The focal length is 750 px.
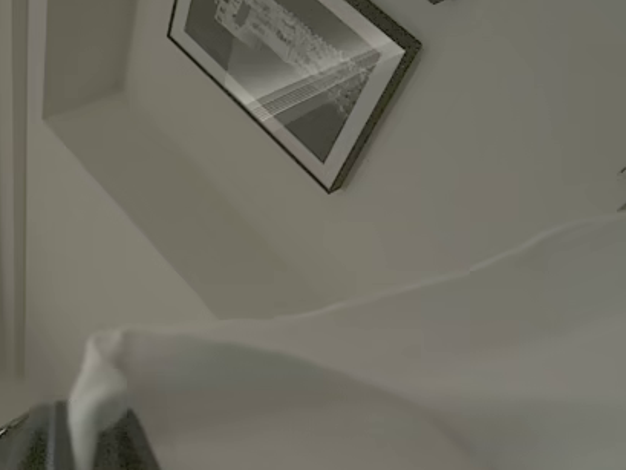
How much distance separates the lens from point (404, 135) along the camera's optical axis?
5.288 feet

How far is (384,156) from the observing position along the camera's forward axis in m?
1.672

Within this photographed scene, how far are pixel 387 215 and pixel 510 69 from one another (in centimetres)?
41.2

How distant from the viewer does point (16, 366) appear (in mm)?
3315

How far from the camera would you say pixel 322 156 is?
5.765 ft

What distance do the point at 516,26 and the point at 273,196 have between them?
748 mm

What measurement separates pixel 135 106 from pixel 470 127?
108.4 centimetres

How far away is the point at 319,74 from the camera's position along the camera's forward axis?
167.3cm

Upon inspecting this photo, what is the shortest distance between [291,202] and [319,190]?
0.369 ft

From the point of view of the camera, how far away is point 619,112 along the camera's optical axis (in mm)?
1323

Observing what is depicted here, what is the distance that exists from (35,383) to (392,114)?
2.392m

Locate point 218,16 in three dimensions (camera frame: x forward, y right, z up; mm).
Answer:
(1803, -218, 492)

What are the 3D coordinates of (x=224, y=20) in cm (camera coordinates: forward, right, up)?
(179.7, -20.4, 47.9)

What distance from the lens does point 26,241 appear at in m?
2.618

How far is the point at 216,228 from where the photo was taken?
6.731 ft

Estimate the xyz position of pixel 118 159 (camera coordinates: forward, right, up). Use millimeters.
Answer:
(2110, -532, 219)

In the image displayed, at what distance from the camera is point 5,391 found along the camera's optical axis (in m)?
3.398
